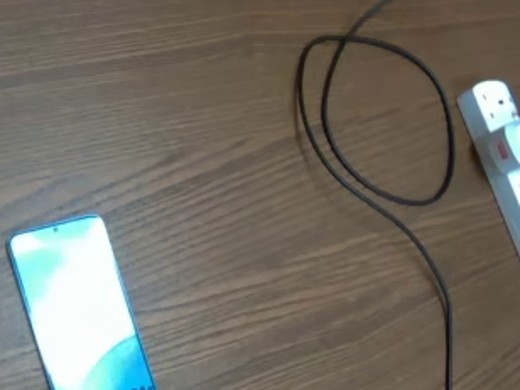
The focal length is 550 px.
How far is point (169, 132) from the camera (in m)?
0.48
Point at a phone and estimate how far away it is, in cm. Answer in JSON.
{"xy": [76, 299], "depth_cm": 42.0}
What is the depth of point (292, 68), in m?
0.55
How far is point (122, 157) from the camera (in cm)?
46.3
